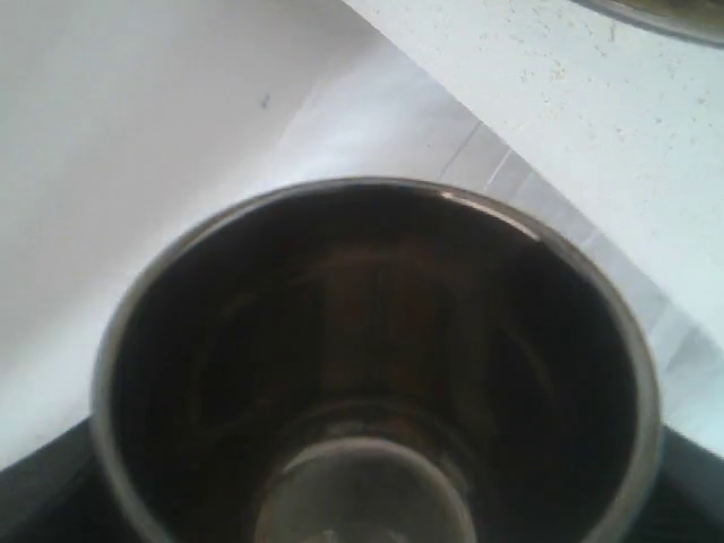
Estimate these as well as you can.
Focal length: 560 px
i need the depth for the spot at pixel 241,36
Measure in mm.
I'd say 482mm.
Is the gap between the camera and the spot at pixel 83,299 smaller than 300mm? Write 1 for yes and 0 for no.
0
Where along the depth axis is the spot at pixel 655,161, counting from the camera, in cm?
Estimated at 38.4cm.
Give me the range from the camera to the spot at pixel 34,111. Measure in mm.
Depth: 441mm.
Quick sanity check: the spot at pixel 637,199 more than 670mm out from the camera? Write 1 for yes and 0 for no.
0
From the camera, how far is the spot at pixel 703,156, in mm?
I'd say 342mm.
